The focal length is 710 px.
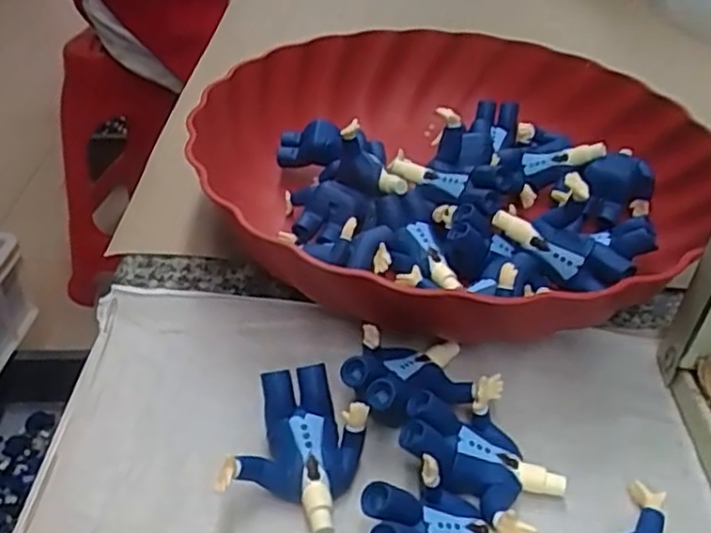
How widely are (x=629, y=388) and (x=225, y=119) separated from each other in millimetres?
235

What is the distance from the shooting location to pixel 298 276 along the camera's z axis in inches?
10.68

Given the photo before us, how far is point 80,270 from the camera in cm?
132.8

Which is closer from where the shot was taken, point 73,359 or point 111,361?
point 111,361

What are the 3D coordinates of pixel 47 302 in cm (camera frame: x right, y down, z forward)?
(-63.5, 7.4, 142.9)

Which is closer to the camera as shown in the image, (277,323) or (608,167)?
(277,323)

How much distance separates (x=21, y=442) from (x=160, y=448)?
3.243 ft

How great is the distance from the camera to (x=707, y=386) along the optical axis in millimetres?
265

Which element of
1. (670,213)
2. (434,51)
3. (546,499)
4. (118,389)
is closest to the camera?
(546,499)

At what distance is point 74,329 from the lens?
141.9 cm

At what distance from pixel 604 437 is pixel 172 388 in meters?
0.164

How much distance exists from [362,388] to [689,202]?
192 mm

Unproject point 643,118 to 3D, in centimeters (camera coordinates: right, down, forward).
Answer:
(15.5, -7.9, 38.5)

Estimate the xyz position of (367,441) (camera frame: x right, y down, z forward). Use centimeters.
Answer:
(0.4, 6.4, 25.8)

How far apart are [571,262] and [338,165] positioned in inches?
5.08

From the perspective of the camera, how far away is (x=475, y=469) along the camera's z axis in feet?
0.772

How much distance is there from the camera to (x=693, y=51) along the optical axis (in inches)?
24.85

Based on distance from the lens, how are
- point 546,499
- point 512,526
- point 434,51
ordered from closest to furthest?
point 512,526, point 546,499, point 434,51

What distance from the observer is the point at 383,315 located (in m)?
0.270

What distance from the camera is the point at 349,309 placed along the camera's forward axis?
10.84 inches

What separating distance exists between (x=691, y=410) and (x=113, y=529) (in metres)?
0.210

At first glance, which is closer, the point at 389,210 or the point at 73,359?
the point at 389,210

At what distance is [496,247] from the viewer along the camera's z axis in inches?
12.22
